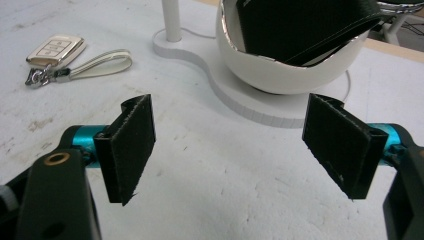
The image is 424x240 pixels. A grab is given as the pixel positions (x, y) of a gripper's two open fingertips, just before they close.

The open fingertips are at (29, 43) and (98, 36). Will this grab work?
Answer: No

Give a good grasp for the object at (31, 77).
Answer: [[18, 62], [95, 55]]

